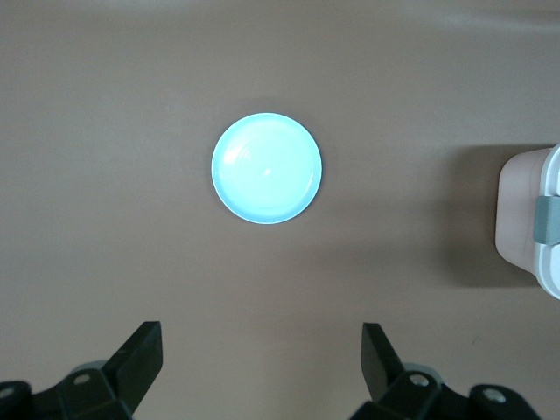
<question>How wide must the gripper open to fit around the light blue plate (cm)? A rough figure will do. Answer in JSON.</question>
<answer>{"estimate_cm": 19}</answer>
